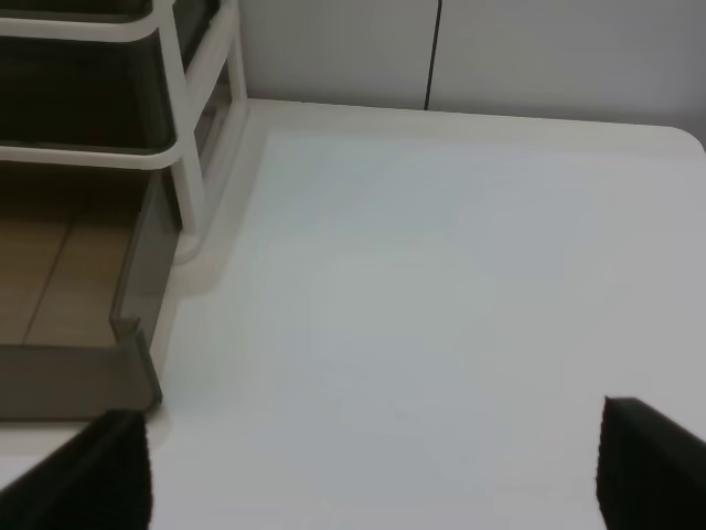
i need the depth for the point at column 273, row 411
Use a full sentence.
The z-distance from the camera to the point at column 273, row 411 is 0.422m.
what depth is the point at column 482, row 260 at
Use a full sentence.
The camera sees the point at column 482, row 260 at a depth of 0.523m.
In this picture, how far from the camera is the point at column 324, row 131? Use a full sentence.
The point at column 324, row 131 has a depth from the camera of 0.627m.
